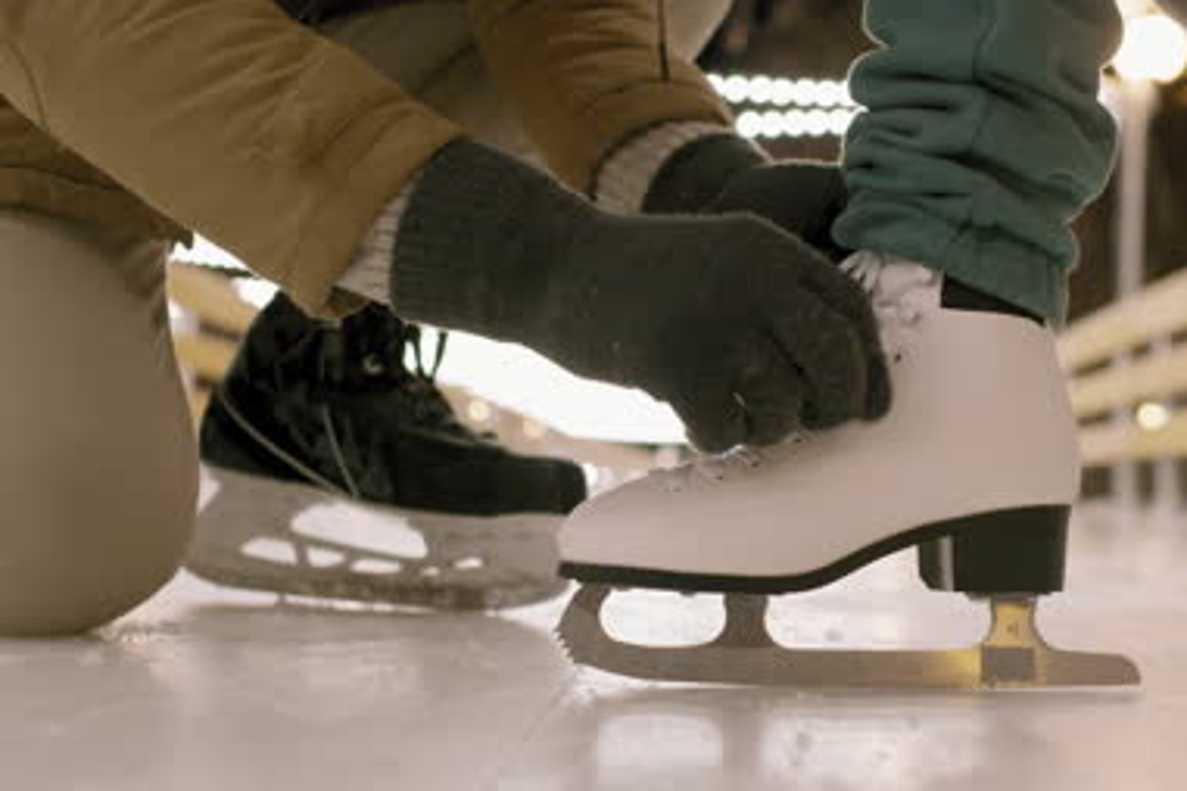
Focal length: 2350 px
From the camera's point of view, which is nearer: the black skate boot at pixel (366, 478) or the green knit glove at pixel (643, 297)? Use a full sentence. The nearer to the camera, of the black skate boot at pixel (366, 478) and the green knit glove at pixel (643, 297), is the green knit glove.
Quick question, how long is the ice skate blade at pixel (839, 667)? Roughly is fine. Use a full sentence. The longest measurement of the ice skate blade at pixel (839, 667) is around 260 millimetres.
